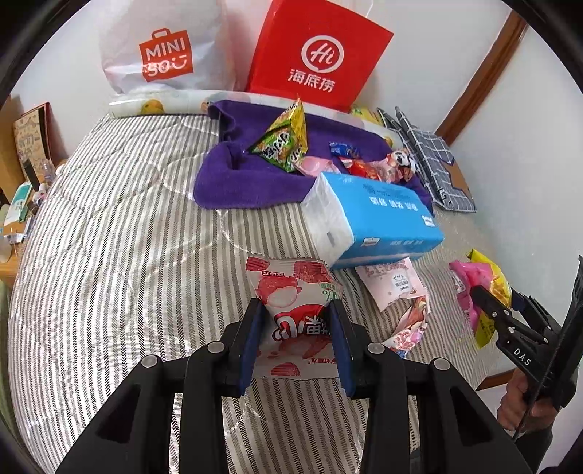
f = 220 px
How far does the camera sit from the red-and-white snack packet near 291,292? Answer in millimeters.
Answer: Around 114 mm.
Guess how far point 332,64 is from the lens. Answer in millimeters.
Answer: Its depth is about 326 mm.
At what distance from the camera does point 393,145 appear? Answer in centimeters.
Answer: It's about 46.5 cm away.
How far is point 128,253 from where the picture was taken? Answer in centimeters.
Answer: 15.8 cm.
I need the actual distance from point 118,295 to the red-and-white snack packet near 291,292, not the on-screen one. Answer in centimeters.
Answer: Around 14.2 cm.
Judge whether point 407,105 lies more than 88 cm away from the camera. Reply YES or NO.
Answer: NO.
